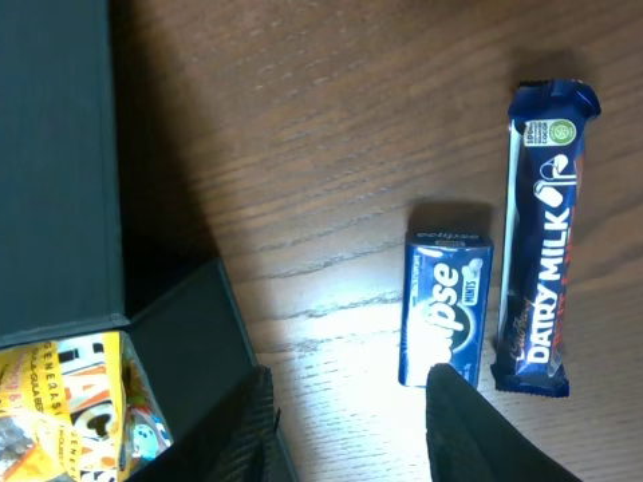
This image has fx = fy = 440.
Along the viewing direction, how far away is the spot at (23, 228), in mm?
Roughly 183 millimeters from the viewpoint.
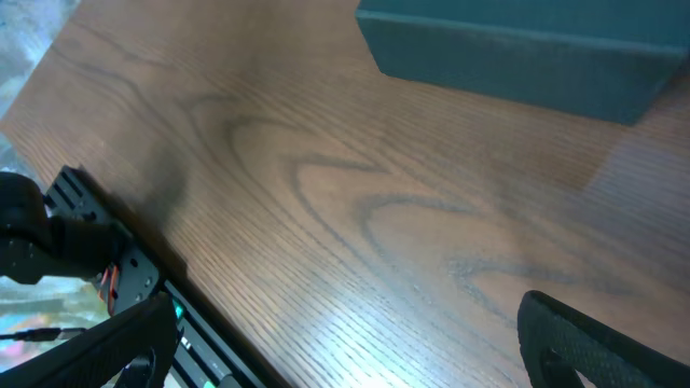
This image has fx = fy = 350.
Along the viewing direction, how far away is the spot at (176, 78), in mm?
Roughly 492 millimeters from the viewpoint.
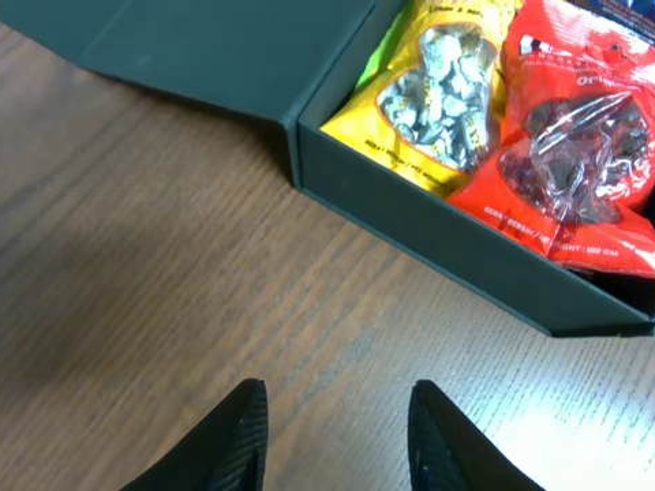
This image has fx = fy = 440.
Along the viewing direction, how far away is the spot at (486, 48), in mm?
Roughly 236 millimeters from the viewpoint.
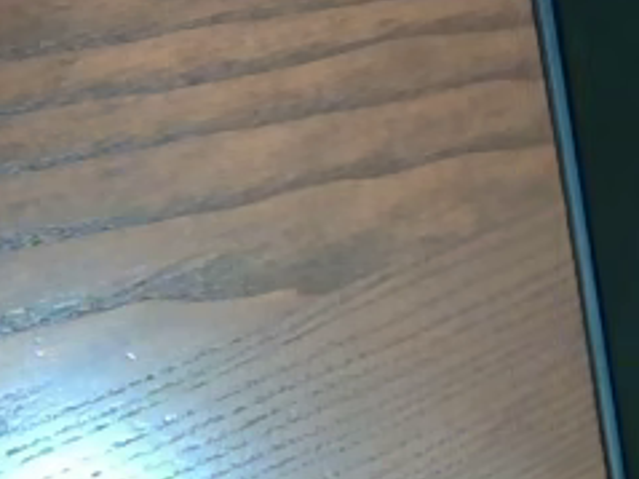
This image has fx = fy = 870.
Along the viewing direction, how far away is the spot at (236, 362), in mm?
Roughly 176 millimeters from the viewpoint.
